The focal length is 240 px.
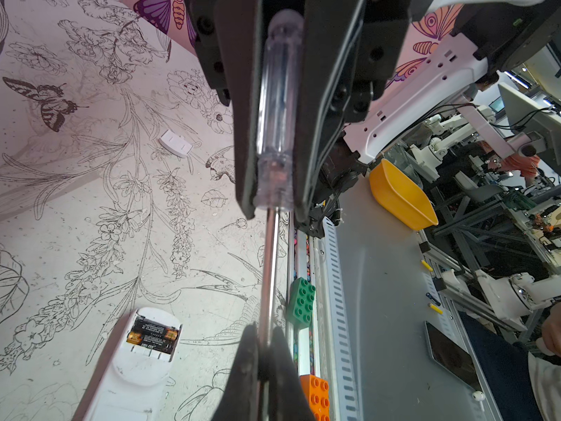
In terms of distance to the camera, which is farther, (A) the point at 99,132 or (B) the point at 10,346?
(A) the point at 99,132

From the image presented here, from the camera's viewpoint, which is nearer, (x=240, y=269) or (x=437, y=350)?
(x=240, y=269)

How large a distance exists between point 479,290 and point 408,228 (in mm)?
344

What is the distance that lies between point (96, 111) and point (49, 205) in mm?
161

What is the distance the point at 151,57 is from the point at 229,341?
0.53 meters

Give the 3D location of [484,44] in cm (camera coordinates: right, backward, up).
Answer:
(25.7, -32.0, 19.7)

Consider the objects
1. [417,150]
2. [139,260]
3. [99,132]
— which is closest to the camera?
[139,260]

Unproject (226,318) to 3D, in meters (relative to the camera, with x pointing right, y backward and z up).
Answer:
(-0.071, -0.303, -0.129)

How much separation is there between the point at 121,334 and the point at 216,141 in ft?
1.12

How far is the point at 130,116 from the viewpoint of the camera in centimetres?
36.2

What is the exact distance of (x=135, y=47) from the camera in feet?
1.48

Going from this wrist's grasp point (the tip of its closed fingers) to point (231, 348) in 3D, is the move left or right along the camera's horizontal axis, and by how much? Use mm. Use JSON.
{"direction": "left", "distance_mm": 53}

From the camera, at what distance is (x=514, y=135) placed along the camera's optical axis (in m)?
0.68

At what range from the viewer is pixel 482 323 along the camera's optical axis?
823 mm

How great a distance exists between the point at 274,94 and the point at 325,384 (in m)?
0.35

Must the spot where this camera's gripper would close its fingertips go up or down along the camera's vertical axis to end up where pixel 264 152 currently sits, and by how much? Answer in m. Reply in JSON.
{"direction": "up", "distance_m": 0.068}

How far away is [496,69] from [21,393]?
591 mm

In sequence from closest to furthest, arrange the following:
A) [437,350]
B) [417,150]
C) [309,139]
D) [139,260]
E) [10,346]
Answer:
1. [309,139]
2. [10,346]
3. [139,260]
4. [437,350]
5. [417,150]

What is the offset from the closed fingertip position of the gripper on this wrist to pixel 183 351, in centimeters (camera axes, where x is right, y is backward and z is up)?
(-10.0, -16.3, -9.7)

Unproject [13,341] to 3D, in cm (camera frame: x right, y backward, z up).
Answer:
(-22.2, -18.0, -10.2)

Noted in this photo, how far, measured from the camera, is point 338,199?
0.63m

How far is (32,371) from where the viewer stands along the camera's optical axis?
0.18m

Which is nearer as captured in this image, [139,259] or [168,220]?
[139,259]

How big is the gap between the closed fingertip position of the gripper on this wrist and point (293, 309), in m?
0.27

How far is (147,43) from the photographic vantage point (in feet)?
1.58

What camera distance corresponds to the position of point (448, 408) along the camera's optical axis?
48.0 cm

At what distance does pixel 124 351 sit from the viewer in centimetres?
21.2
